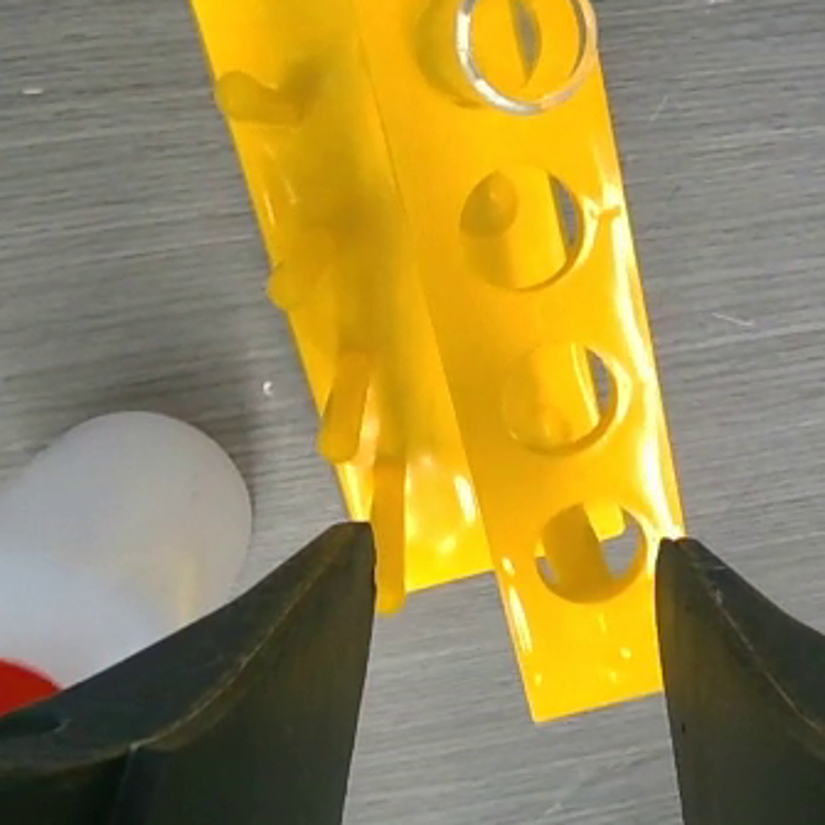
Q1. You're trying to reach the bottle. Move left or right?
A1. left

Q2. How far ahead of the fingertips is the bottle, measured along the gripper's pointing direction? Round it.
A2. 1 centimeter

